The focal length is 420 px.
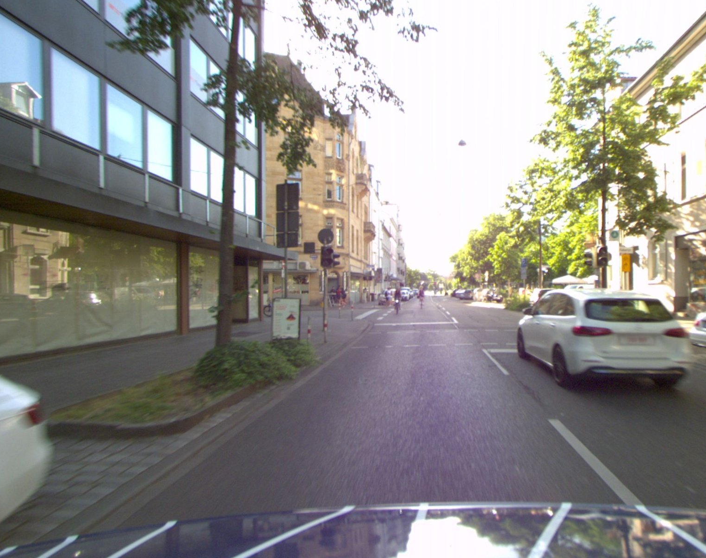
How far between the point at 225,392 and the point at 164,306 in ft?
24.3

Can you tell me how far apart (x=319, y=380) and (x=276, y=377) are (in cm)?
99

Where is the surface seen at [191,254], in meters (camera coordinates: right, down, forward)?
(-4.79, -0.71, 14.22)

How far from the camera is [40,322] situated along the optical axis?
922cm

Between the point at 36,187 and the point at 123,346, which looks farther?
the point at 123,346

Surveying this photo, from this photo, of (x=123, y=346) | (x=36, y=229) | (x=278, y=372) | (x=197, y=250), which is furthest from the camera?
(x=197, y=250)

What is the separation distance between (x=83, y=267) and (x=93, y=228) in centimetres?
92

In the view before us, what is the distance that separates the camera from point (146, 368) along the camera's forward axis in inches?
361

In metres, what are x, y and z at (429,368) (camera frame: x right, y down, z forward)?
(1.64, 1.85, 8.47)

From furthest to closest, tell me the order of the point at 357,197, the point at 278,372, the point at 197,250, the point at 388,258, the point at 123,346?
the point at 388,258 > the point at 357,197 > the point at 197,250 > the point at 123,346 > the point at 278,372

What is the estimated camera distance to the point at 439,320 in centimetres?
1992

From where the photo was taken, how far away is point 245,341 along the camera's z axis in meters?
13.2

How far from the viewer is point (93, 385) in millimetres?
7660

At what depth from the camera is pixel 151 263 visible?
12387 mm

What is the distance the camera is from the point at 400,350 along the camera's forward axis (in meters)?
11.4

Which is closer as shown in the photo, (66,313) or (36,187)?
(36,187)

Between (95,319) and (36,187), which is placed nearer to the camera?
(36,187)

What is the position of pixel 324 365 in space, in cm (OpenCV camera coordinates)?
(-54, 197, 974)

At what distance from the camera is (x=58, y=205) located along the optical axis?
7.85 metres

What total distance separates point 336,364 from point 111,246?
6.00 m

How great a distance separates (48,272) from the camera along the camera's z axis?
30.9 ft

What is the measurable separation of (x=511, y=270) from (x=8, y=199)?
142ft

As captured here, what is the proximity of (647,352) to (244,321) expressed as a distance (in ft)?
51.7
